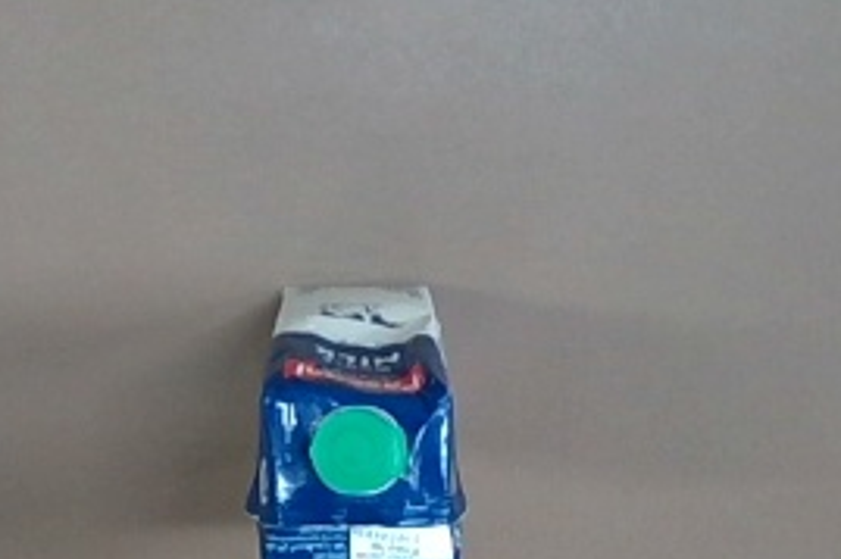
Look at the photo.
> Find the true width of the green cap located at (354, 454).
0.035 meters.
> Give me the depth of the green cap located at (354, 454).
0.435 meters.
